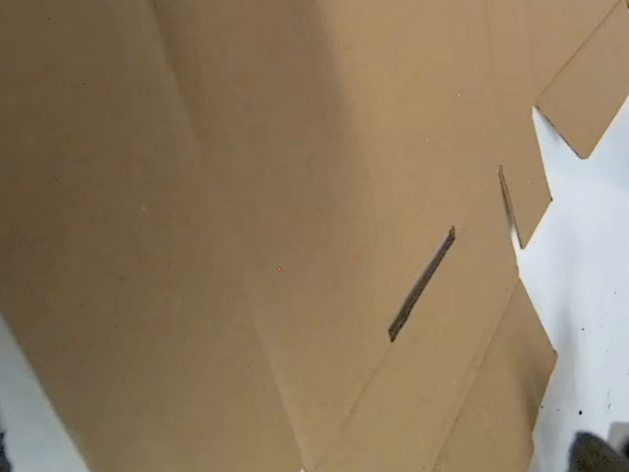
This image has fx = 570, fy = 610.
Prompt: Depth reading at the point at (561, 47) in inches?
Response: roughly 12.6 inches

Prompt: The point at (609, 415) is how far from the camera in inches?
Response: roughly 23.2 inches

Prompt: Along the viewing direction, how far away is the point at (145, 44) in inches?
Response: roughly 4.2 inches

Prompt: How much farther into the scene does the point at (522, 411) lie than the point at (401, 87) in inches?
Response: roughly 5.2 inches

